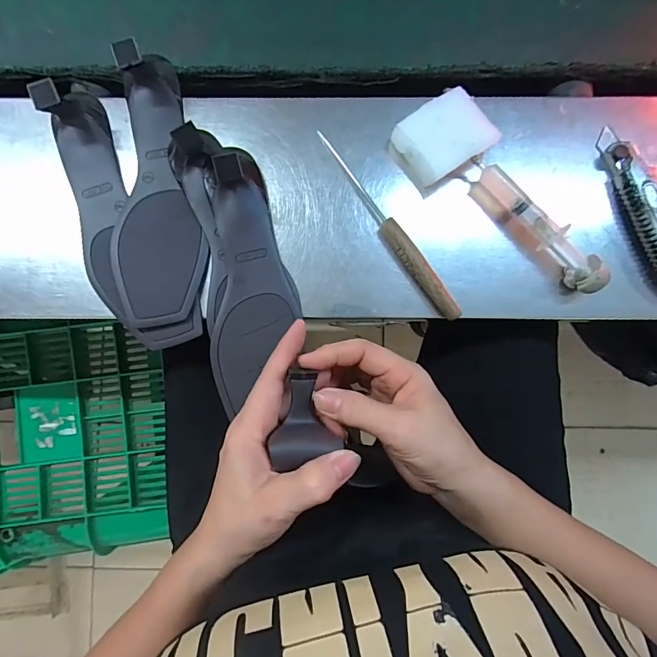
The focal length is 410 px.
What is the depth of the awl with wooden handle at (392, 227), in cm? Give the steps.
Endpoints: (316, 133), (458, 318)
Actual size ≈ 19.9 cm
Apparent size = sqrt((458 - 316)^2 + (318 - 133)^2) = 233 px
Distance from the camera = focal length * actual size / apparent size = 410 * 19.9 / 233 = 35.0 cm
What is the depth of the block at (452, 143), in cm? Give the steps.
Endpoints: (405, 161), (481, 110)
Actual size ≈ 7.9 cm
Apparent size = sqrt((481 - 405)^2 + (161 - 110)^2) = 92 px
Distance from the camera = focal length * actual size / apparent size = 410 * 7.9 / 92 = 35.2 cm
